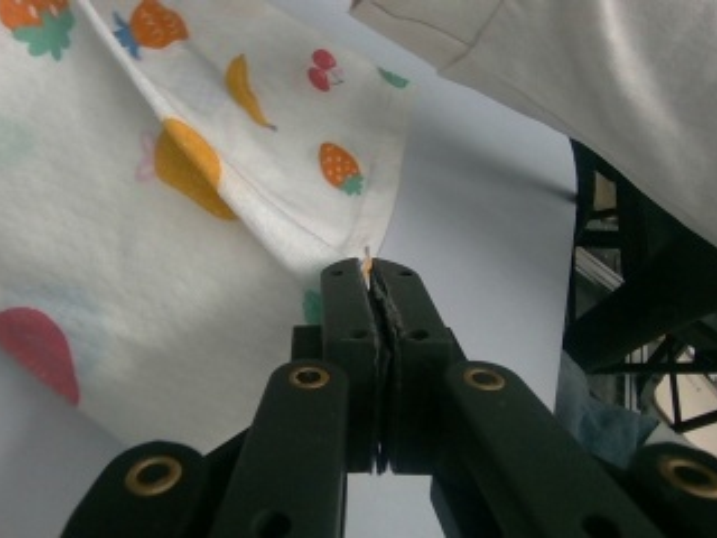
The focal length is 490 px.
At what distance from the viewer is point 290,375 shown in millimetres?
72

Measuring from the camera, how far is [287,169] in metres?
0.217

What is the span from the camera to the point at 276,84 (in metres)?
0.239

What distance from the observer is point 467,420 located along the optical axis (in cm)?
6.6

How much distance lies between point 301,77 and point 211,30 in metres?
0.049

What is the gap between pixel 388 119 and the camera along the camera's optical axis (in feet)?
0.877

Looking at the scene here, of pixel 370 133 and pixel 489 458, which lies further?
pixel 370 133

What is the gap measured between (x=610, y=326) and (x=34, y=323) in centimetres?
50.0

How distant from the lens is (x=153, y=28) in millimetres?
215

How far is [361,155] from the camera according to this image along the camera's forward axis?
0.804ft

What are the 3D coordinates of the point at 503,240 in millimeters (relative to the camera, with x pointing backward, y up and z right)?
(-271, 15, 78)

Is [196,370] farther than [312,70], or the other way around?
[312,70]

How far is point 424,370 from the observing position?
81 millimetres

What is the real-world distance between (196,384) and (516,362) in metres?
0.151

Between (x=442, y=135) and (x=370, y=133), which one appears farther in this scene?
(x=442, y=135)

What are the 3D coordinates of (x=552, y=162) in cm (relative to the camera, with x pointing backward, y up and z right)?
(-33.3, 7.1, 12.8)

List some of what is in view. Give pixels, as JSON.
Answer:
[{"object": "white sleeve", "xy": [635, 101]}, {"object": "cloth", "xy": [75, 189]}]

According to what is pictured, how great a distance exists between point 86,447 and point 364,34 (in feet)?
0.868
